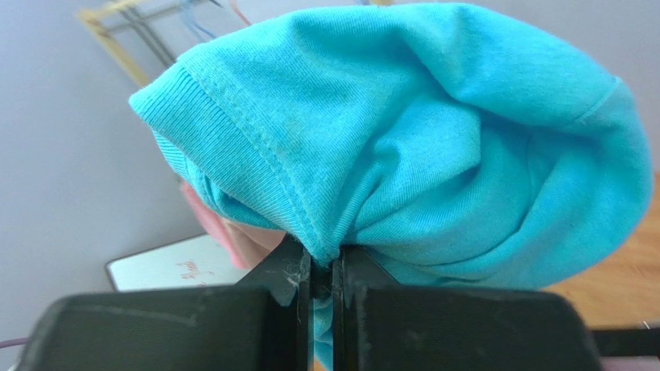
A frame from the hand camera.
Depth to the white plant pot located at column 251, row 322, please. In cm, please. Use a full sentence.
I'd need a view that shows the white plant pot, and this one doesn't.
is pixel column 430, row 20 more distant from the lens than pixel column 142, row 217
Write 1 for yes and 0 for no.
0
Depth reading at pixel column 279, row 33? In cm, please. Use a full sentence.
Relative to the camera, pixel column 279, row 33 sits at a depth of 10.0 centimeters.
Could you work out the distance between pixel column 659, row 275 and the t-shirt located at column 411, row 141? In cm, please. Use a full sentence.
From pixel column 659, row 275 to the t-shirt located at column 411, row 141 it is 65.3 centimeters.
